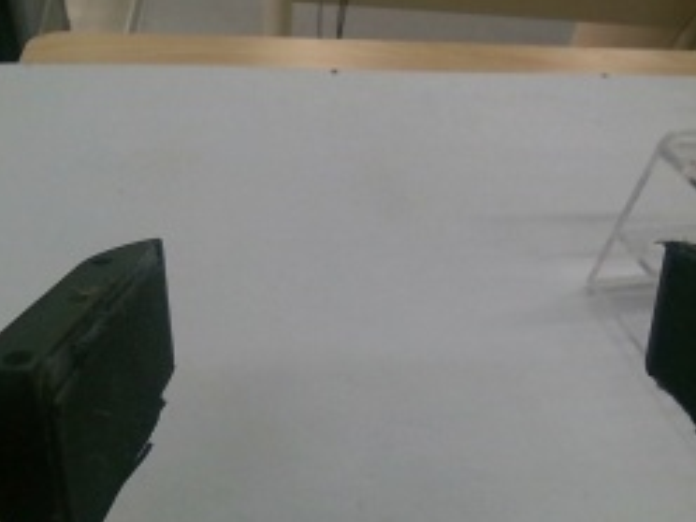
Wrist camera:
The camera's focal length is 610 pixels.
Of the two, the surface at [21, 183] and the surface at [225, 91], which one is farther back?
=> In terms of distance to the camera, between the surface at [21, 183] and the surface at [225, 91] the larger belongs to the surface at [225, 91].
I'm trying to tell which is farther from the camera, the surface at [632, 40] or the surface at [206, 181].
=> Checking the surface at [632, 40] against the surface at [206, 181], the farther from the camera turns out to be the surface at [632, 40].
Which has the larger depth value, the surface at [369, 82] or the surface at [175, 430]?
=> For the surface at [369, 82] versus the surface at [175, 430], the deeper object is the surface at [369, 82].
Along the viewing direction, how far away is the surface at [593, 152]? [inches] No need to be exact.
=> The estimated depth of the surface at [593, 152] from the camera is 14 inches.
